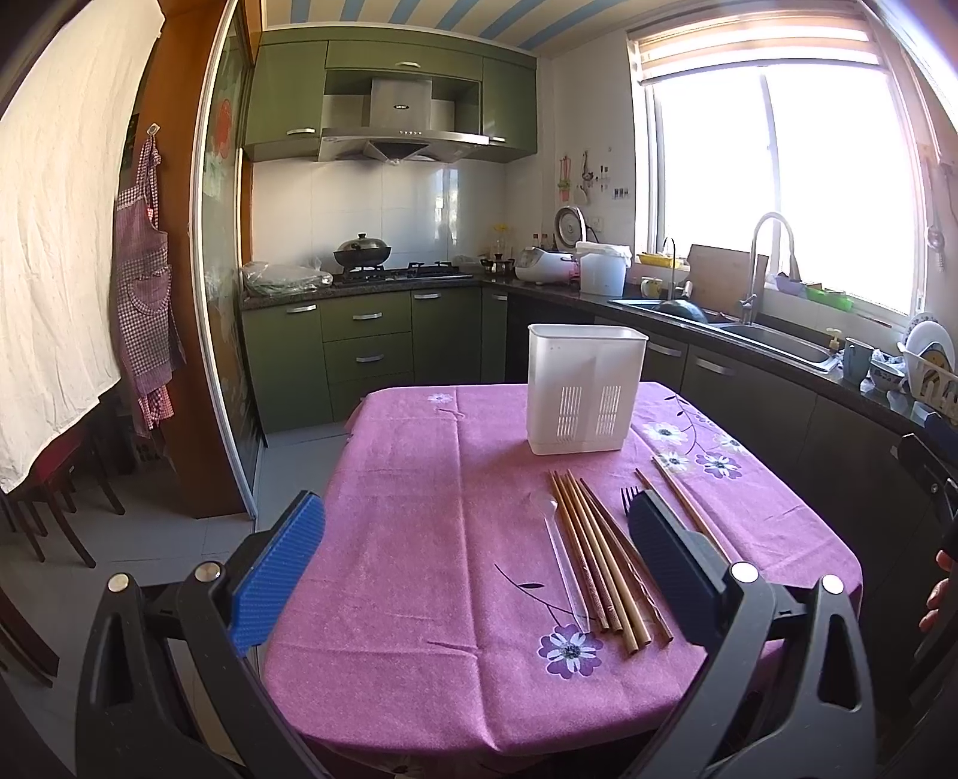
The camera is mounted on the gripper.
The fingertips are 170 millimeters off the tabletop.
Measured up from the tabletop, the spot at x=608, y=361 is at 129 millimeters.
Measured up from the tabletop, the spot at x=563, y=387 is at 96 millimeters.
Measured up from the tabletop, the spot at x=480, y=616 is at 0 millimeters.
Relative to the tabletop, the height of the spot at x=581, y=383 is 101 millimeters.
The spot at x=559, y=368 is 120 millimeters above the tabletop.
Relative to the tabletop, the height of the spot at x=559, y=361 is 129 millimeters.
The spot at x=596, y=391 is 90 millimeters above the tabletop.
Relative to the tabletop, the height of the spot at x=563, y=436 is 29 millimeters.
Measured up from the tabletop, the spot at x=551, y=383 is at 101 millimeters.
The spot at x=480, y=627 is 0 millimeters above the tabletop.
